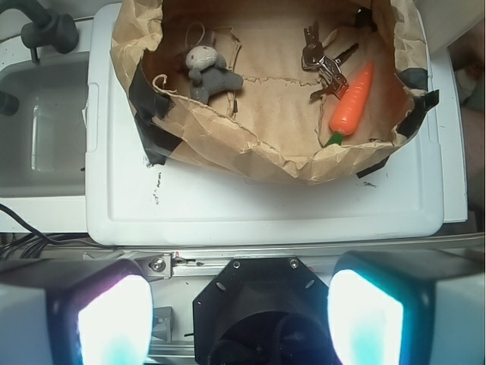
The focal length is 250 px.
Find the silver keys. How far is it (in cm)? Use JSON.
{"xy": [322, 61], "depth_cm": 27.9}
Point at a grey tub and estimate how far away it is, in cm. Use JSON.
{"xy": [39, 144], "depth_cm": 34.4}
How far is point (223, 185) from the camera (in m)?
0.283
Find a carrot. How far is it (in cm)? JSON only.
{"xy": [351, 97], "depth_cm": 26.5}
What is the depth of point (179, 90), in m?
0.285
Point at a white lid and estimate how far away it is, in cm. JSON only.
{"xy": [266, 206], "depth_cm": 28.1}
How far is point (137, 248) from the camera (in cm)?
28.6
